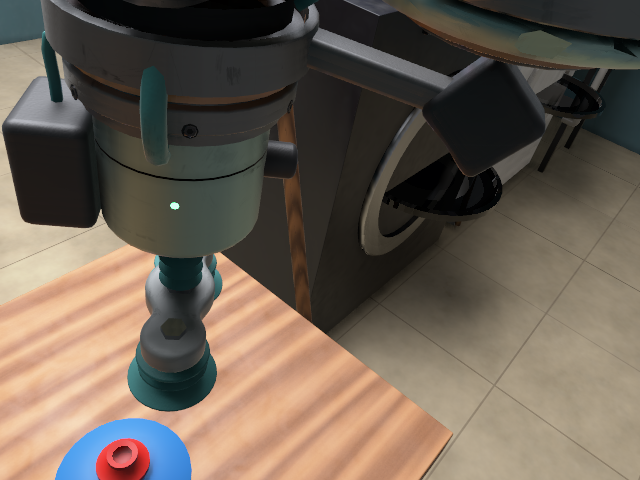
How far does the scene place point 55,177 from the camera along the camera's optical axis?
0.513 feet

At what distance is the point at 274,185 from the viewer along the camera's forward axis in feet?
4.508

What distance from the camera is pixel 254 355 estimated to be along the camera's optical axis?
59.5cm

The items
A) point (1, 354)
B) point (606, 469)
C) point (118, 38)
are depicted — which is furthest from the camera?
point (606, 469)

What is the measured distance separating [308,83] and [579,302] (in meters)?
1.479

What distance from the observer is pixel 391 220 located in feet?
5.394

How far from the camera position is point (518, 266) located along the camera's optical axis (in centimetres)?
218.0

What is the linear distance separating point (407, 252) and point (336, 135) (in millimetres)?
880

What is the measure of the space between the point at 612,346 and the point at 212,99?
6.976 feet

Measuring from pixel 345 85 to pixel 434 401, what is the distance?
3.225 ft

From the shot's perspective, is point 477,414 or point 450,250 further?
point 450,250

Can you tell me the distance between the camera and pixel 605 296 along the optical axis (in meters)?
2.135

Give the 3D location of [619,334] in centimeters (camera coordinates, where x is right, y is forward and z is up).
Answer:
(108.8, 198.2, -34.3)

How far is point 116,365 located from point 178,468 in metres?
0.272

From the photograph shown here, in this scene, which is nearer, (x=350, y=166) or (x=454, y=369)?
(x=350, y=166)

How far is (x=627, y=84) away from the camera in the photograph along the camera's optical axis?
10.120ft

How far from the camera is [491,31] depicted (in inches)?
3.23

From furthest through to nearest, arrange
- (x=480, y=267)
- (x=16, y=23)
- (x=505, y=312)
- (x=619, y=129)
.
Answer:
(x=619, y=129), (x=16, y=23), (x=480, y=267), (x=505, y=312)

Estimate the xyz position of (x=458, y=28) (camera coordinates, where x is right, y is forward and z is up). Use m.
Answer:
(0.021, 0.085, 0.033)

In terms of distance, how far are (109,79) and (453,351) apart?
1768mm

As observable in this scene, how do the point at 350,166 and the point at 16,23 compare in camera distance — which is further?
the point at 16,23

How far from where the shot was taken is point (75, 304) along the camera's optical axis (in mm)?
603

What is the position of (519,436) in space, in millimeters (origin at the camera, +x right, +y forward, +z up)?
(576, 1575, -567)
